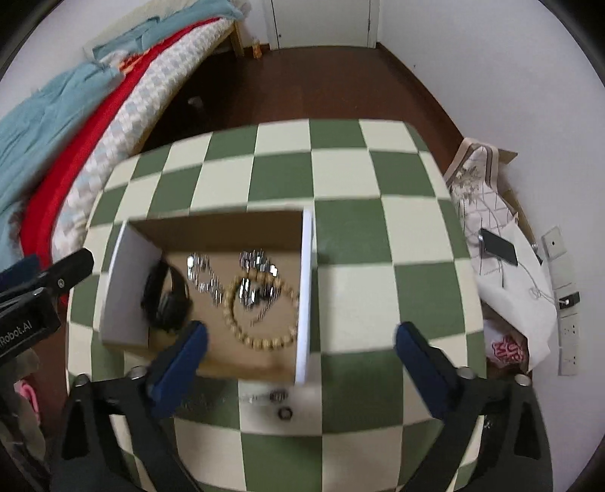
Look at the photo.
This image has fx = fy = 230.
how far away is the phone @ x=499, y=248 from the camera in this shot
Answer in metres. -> Approx. 0.458 metres.
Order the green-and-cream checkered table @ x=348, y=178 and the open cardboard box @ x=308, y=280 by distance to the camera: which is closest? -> The open cardboard box.
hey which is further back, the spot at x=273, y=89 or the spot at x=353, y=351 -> The spot at x=273, y=89.
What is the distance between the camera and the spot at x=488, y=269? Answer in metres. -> Approx. 0.458 metres.
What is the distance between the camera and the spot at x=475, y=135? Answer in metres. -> Approx. 0.704 metres.
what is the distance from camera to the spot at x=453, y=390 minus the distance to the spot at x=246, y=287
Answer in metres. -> Approx. -0.164 metres.
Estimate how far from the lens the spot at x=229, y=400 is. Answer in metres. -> Approx. 0.184 metres.
